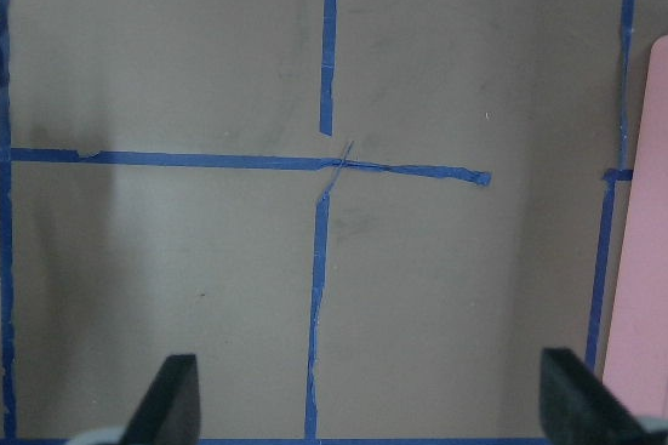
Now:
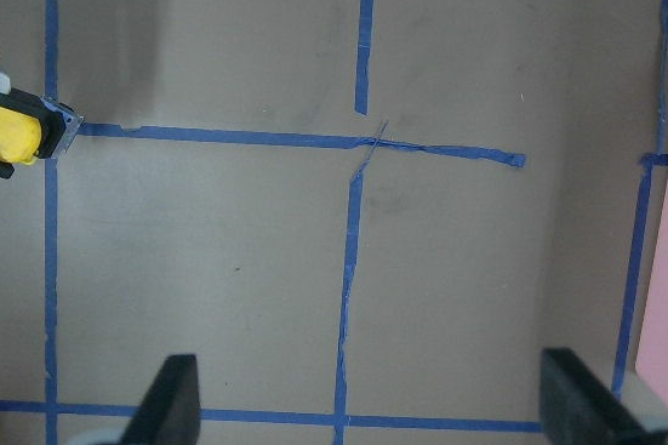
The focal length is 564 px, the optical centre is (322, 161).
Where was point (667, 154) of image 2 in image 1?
[629, 170]
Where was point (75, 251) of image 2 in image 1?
[32, 282]
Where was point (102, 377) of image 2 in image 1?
[63, 411]
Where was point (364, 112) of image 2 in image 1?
[329, 132]
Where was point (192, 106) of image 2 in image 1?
[152, 129]
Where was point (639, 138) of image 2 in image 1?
[602, 155]
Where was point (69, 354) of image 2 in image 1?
[28, 388]
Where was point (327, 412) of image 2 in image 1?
[298, 437]
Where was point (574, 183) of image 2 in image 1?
[539, 200]
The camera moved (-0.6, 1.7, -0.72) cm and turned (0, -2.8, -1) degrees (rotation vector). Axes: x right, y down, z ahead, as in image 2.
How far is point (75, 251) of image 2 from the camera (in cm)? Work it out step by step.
Match in image 1: (32, 282)
Lens distortion: small
Without the rotation = (32, 282) rotated by (0, 2.8, 1) degrees = (64, 274)
Shift in y = 274 - 251 = 23 px
Pixels from centre = 274 - 161 = 113 px
Depth = (focal length * move down - pixels from centre * move ahead) / shift = (564 * 1.7 - 113 * (-0.72)) / 23 = (958.8 - (-81.36)) / 23 = 1040.16 / 23 = 45.2 cm
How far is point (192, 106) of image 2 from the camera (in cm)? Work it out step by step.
Match in image 1: (152, 129)
Lens distortion: small
Without the rotation = (152, 129) rotated by (0, 2.8, 1) degrees = (182, 127)
Shift in y = 127 - 106 = 21 px
Pixels from centre = 127 - 161 = -34 px
Depth = (focal length * move down - pixels from centre * move ahead) / shift = (564 * 1.7 - (-34) * (-0.72)) / 21 = (958.8 - 24.48) / 21 = 934.32 / 21 = 44.5 cm
